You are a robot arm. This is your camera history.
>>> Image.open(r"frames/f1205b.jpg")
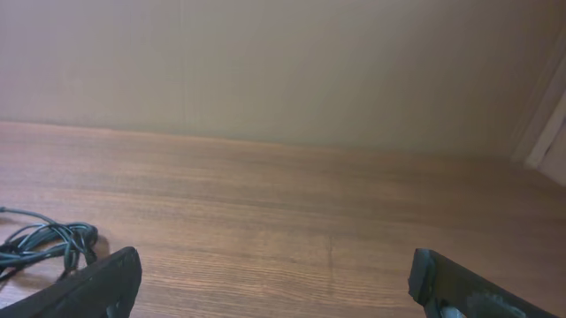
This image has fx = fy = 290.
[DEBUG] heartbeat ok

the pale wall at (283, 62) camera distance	565 millimetres
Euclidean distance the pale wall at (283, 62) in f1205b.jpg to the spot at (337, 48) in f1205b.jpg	107 millimetres
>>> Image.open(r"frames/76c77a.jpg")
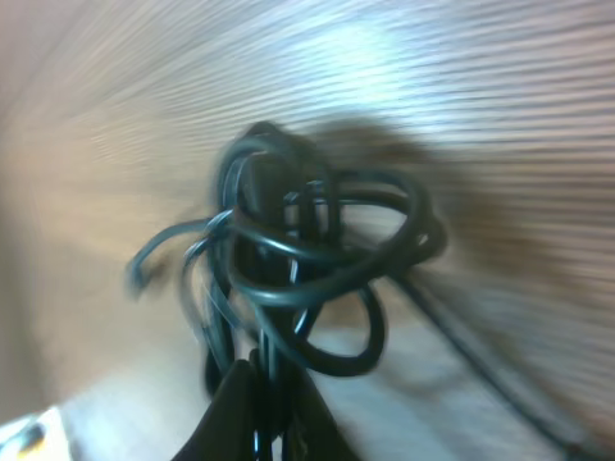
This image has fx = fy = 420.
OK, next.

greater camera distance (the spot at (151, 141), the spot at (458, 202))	the spot at (151, 141)
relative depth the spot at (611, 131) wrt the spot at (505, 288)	-20 millimetres
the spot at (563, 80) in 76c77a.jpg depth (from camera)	78 millimetres
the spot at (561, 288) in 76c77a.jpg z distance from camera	87 millimetres
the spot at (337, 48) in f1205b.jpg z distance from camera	548 millimetres
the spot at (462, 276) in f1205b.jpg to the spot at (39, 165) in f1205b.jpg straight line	601 millimetres
